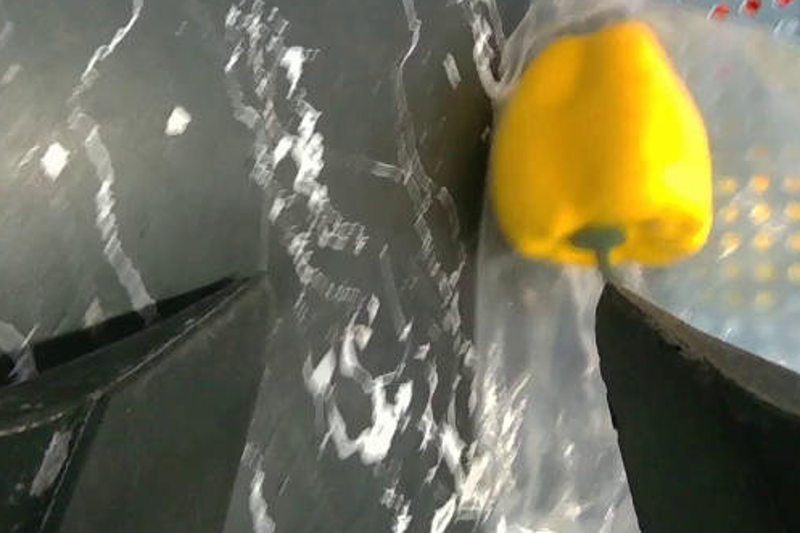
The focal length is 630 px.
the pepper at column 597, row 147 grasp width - 7.1cm
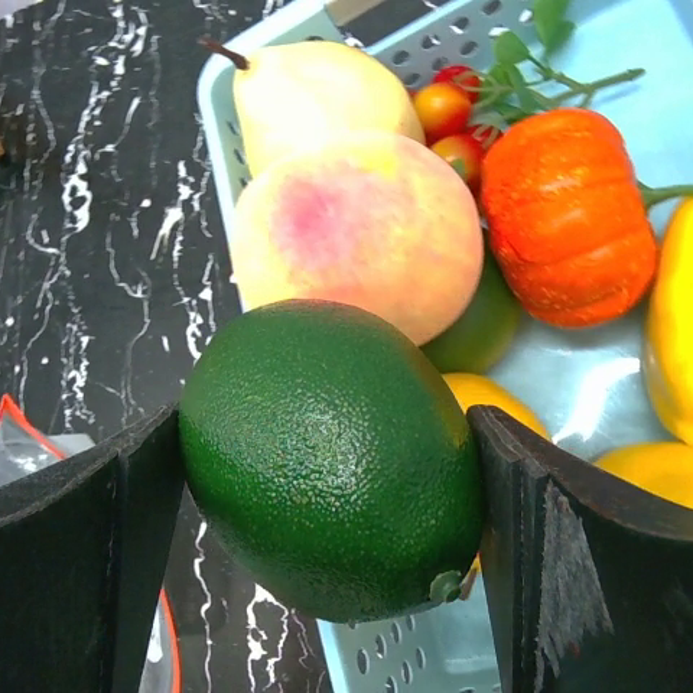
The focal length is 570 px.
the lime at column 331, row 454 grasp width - 6.1cm
